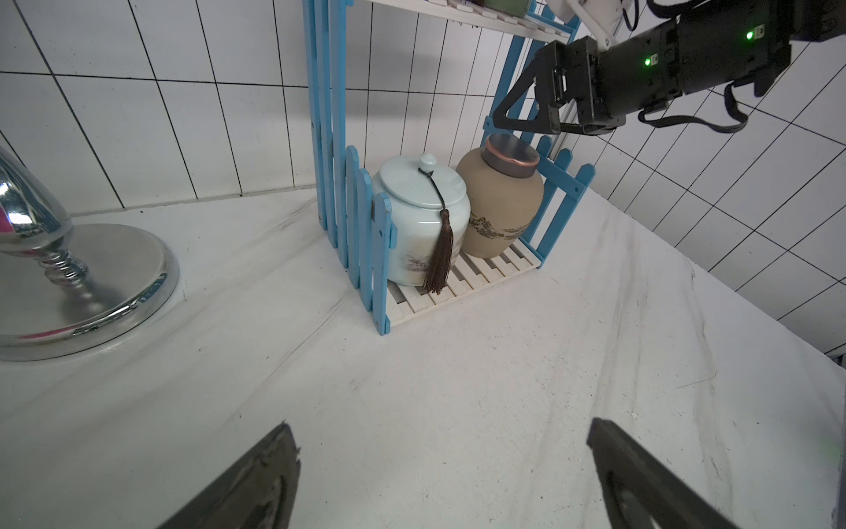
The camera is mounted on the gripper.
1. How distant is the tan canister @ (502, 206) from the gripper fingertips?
29.8 centimetres
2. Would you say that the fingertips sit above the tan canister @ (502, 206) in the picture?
no
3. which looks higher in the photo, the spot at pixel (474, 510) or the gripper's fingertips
the gripper's fingertips
